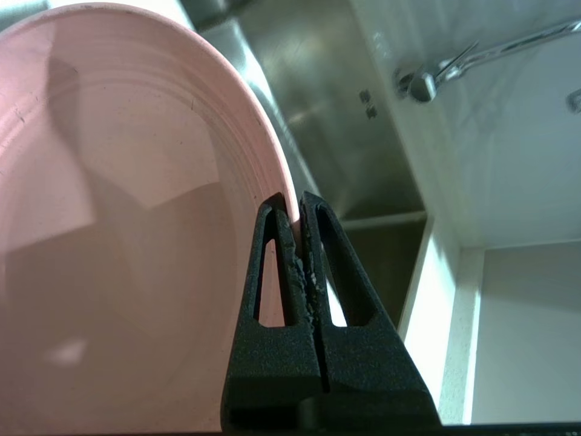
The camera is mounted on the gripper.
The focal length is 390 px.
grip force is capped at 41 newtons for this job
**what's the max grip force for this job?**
it's capped at 41 newtons.

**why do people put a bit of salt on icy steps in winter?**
salt lowers the freezing point of water, so it helps the ice melt.

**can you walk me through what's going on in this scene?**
a black two-fingered gripper is holding the rim of a pinkish round dish or bowl that fills the left side of the view. behind it there's a stainless steel sink with a shiny metal tap, next to pale surfaces. the whole view looks tilted, with shadows falling across the dish.

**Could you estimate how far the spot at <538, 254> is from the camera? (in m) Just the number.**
0.802

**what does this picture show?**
a black gripper pinching the edge of a pink dish above a metal sink.

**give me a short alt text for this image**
robot-style gripper holding a pink dish by its rim over a steel sink.

